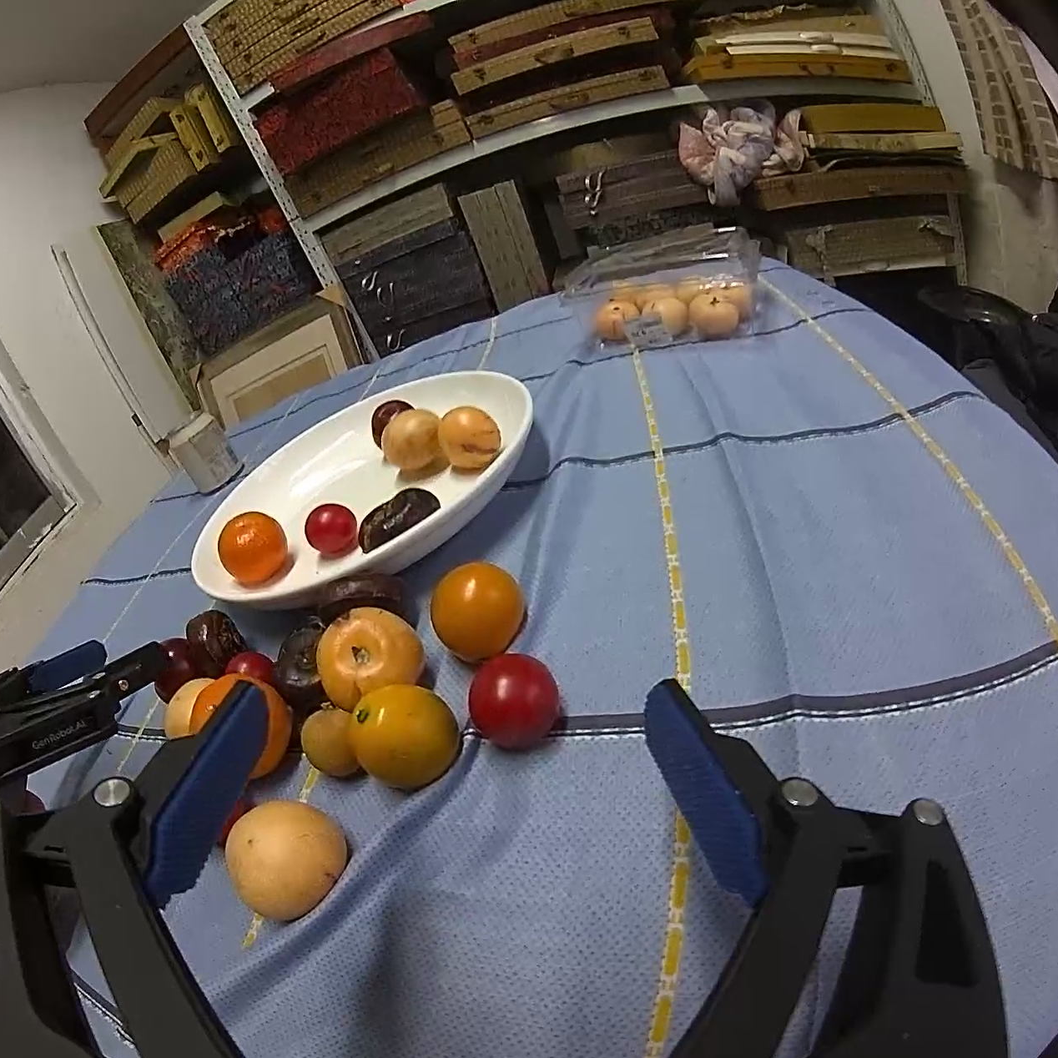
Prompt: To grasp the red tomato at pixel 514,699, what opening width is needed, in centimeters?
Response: ~3.1 centimeters

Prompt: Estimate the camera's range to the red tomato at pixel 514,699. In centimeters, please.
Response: ~16.0 centimeters

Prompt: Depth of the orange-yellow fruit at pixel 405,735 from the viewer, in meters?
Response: ~0.160 meters

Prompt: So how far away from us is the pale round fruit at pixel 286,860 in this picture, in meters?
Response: ~0.140 meters

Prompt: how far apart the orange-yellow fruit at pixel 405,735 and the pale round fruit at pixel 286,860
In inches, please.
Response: ~2.4 inches

